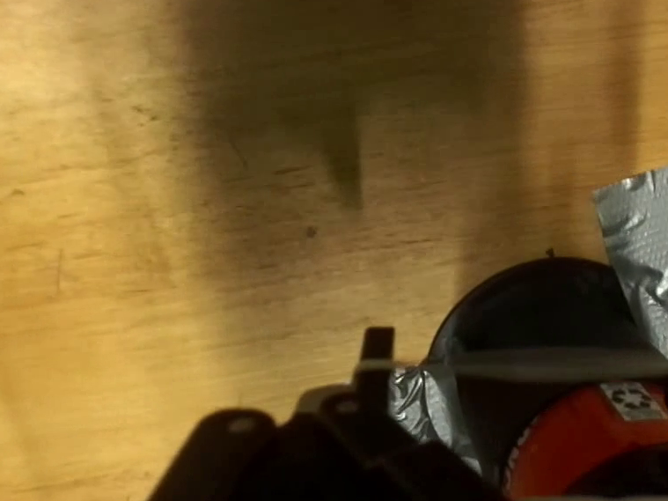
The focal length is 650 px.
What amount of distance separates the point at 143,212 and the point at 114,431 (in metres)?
0.093

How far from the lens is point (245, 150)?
0.232m

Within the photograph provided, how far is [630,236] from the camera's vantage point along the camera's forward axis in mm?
241

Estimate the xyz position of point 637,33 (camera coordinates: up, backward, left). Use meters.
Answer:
(0.076, -0.216, -0.106)

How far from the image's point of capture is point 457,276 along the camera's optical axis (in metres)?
0.248

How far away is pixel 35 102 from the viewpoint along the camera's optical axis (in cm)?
22.8

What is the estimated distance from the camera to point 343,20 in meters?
0.217

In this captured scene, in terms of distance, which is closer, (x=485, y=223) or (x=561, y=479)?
(x=561, y=479)

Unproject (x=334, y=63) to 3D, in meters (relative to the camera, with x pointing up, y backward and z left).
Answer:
(0.063, -0.221, 0.000)

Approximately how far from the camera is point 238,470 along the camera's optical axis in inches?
3.99

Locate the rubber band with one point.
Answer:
(553, 365)

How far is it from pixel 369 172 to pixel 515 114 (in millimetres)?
56

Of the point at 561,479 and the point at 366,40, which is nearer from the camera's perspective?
the point at 561,479

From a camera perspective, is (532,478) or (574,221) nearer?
(532,478)

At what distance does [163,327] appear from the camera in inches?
10.04

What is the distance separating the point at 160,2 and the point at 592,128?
6.02 inches

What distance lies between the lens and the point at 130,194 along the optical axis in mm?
238

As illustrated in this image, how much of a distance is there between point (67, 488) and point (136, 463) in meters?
0.031
